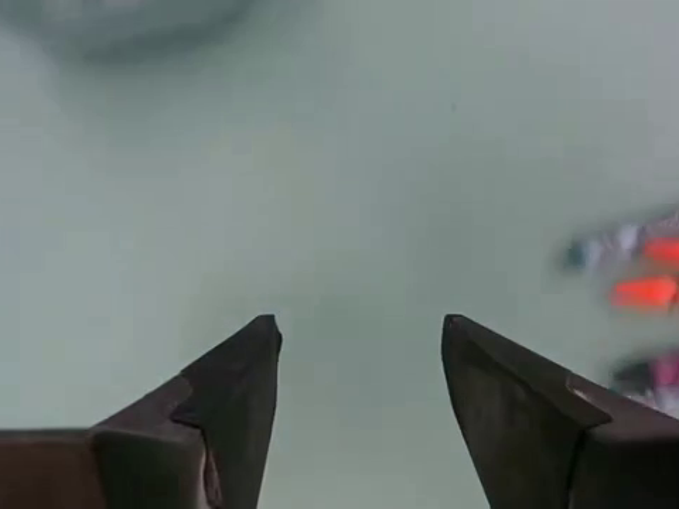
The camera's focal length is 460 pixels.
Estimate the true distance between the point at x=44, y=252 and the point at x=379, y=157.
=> 0.113 meters.
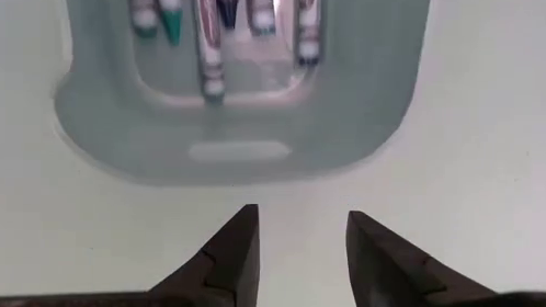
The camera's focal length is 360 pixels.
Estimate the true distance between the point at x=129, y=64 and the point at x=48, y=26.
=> 0.032 meters.
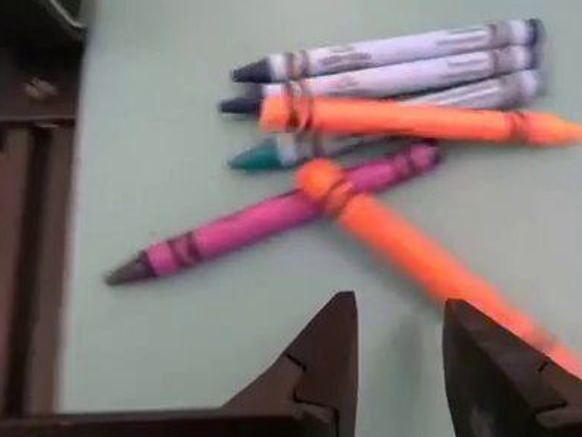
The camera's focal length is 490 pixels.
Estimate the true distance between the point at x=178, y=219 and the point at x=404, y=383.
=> 0.071 meters.
